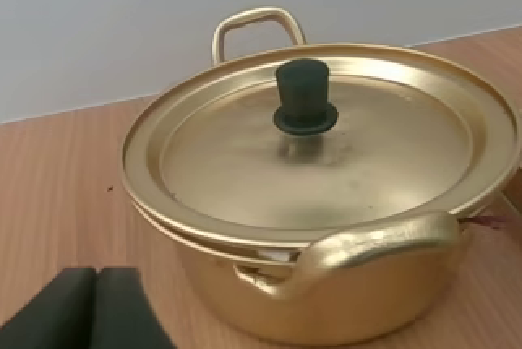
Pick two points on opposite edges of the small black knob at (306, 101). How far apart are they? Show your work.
Physical size ≈ 3.3 cm
Edge pixels: (306, 59), (306, 135)
Size in the image = 135 - 59 = 76 px
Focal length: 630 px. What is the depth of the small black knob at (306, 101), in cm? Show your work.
Distance from the camera = focal length × physical size / size in the image = 630 × 3.3 / 76 = 27.4 cm
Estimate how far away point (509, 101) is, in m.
0.27
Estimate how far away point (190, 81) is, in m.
0.34
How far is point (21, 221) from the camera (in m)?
0.38
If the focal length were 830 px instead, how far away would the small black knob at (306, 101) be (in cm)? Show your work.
Distance from the camera = focal length × physical size / size in the image = 830 × 3.3 / 76 = 36.0 cm
